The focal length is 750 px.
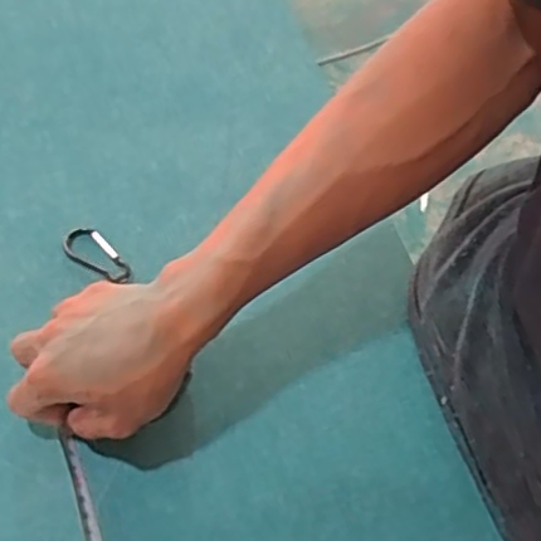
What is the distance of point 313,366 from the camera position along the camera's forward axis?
54.4cm

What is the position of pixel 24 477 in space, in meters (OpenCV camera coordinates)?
(-0.161, 0.135, 0.492)

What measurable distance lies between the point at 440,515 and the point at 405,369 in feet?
0.33

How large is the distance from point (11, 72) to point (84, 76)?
0.06 metres

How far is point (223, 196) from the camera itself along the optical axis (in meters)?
0.58

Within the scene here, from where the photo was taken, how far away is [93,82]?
0.60 m

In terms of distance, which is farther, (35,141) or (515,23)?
(35,141)

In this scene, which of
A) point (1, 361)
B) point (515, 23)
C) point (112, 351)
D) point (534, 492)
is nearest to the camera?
point (515, 23)

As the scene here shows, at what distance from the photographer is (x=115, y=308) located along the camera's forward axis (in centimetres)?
43.5

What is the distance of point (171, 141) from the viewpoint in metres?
0.59

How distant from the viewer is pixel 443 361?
516 mm

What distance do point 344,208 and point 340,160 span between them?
0.089ft

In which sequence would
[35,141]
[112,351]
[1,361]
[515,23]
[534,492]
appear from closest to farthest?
[515,23], [112,351], [534,492], [1,361], [35,141]

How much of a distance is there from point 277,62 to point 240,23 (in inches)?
1.98

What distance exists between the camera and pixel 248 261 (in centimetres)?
40.8

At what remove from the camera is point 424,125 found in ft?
1.29

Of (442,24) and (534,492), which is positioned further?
(534,492)

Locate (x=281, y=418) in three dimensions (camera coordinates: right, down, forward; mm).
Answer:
(7, 102, 527)

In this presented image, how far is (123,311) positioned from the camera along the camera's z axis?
0.43 meters

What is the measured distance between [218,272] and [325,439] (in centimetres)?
17.9

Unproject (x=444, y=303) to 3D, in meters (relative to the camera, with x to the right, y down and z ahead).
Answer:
(0.115, 0.021, 0.503)

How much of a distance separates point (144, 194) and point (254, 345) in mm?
146

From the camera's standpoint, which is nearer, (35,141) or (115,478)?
(115,478)
